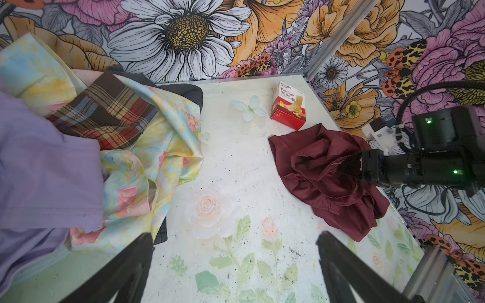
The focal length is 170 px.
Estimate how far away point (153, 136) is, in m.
0.327
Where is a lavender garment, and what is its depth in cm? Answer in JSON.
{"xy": [51, 176], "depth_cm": 19.9}
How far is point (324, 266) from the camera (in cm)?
9.2
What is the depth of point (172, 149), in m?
0.348
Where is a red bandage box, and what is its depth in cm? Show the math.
Pixel: (288, 112)
Opposite edges: (274, 99), (305, 113)
Size in pixels = sqrt((305 - 274)^2 + (113 - 99)^2) = 34 px
Actual size: about 11.2 cm
Distance from the camera = focal length * actual size / size in pixels = 170 * 11.2 / 34 = 56.0 cm
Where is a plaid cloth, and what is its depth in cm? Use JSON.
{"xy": [106, 115], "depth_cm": 28.9}
